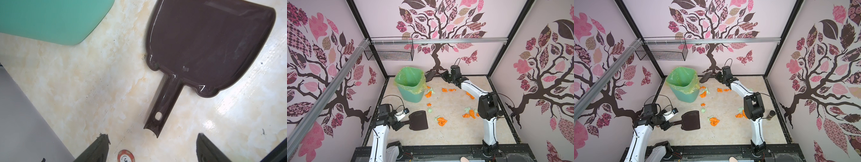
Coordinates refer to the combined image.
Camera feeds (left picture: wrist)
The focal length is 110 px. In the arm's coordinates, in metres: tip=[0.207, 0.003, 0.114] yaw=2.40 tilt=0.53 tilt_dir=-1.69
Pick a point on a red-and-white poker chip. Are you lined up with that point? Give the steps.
Red-and-white poker chip: pixel (126, 159)
Going straight down, the gripper lands at: (168, 108)
Gap right in the image ≈ -0.088 m
Gap up in the image ≈ -0.111 m
Image right, in the arm's axes = (cos(yaw), sin(yaw)) = (cos(2.40), sin(2.40)) = (-0.737, 0.675)
Image up, in the arm's axes = (-sin(yaw), cos(yaw)) = (-0.675, -0.737)
Move = gap right · image right + gap up · image up = -0.088 · (-0.737, 0.675) + (-0.111) · (-0.675, -0.737) = (0.140, 0.022) m
Goal = tip + move = (0.207, 0.003) + (0.140, 0.022) = (0.347, 0.025) m
Distance to move = √(0.140² + 0.022²) = 0.142 m
Lined up (within 0.02 m)? 0.142 ≥ 0.02, so no
